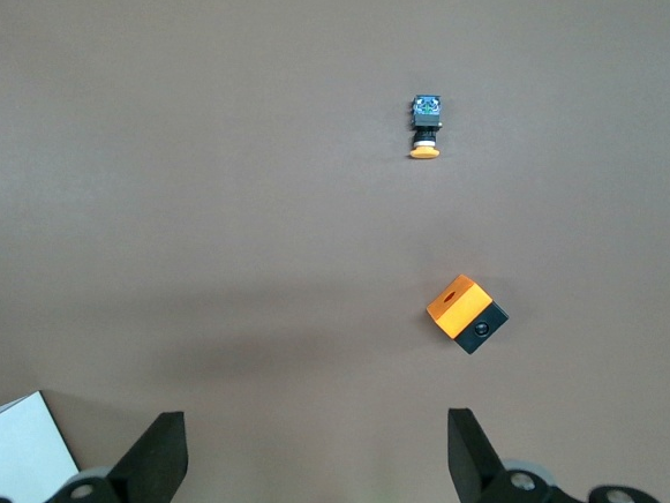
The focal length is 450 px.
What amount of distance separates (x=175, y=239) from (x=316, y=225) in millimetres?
202

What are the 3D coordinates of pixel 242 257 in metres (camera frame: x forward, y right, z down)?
(0.641, -0.131, 0.009)

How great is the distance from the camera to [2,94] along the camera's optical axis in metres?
0.626

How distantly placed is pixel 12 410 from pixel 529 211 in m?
0.762

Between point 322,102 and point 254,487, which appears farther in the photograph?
point 254,487

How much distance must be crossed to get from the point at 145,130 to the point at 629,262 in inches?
27.80

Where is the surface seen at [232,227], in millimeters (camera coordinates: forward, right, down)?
(637, -145, -33)

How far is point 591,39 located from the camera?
23.12 inches

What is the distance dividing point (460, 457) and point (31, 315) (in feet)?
2.339

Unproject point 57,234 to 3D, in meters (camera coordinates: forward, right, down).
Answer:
(0.647, -0.399, -0.024)

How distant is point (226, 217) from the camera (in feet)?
2.084

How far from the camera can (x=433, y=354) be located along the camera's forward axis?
2.124ft

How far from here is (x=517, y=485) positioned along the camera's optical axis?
104 mm

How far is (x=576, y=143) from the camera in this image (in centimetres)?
60.4

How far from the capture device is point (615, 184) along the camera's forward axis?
1.996ft

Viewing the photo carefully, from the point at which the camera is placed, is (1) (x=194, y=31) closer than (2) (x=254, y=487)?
Yes

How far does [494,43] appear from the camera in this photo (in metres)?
0.593

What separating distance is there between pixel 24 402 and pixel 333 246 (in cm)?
49.1

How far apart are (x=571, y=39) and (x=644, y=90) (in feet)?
0.400

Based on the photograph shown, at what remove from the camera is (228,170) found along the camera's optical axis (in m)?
0.627

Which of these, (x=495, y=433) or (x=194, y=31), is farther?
(x=495, y=433)
